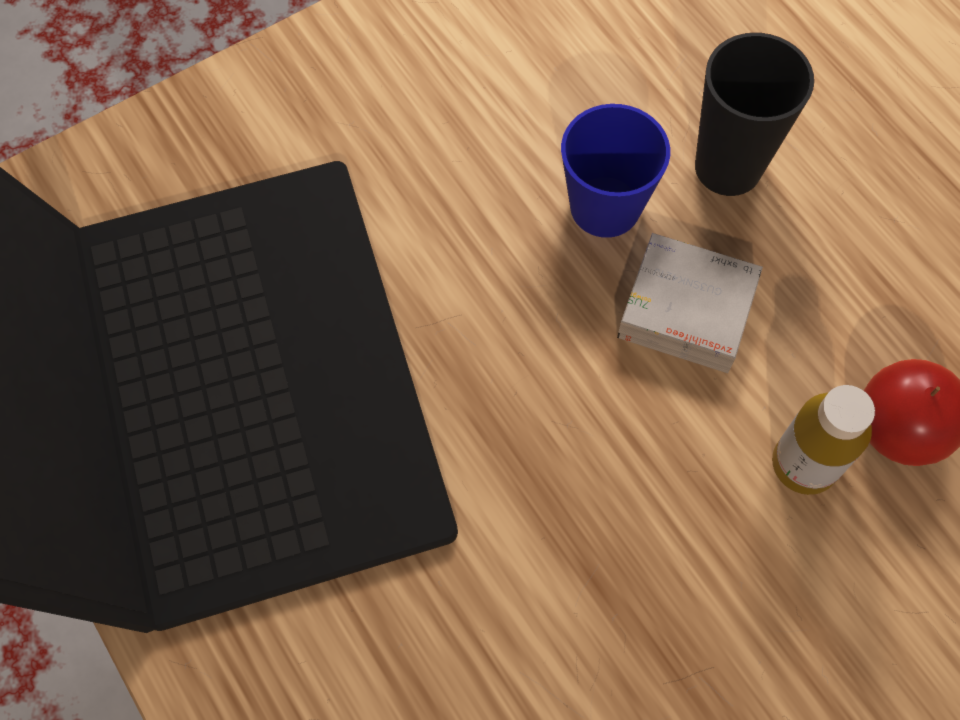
Q: Out of the cup at (751, 90) and the bottle at (824, 440), which is closer in? Answer in a sentence.
A: The bottle is nearer.
Q: Out of the spot at (7, 146) and the box at (690, 303), which is closer in? Answer in a sentence.
A: The box at (690, 303) is nearer.
Q: Out of the spot at (27, 31) and the laptop at (203, 405), which is closer in? Answer in a sentence.
A: The laptop at (203, 405) is nearer.
Q: Depth reading at the spot at (807, 395), in millimetres? Tell me briefly.
A: Approximately 800 millimeters.
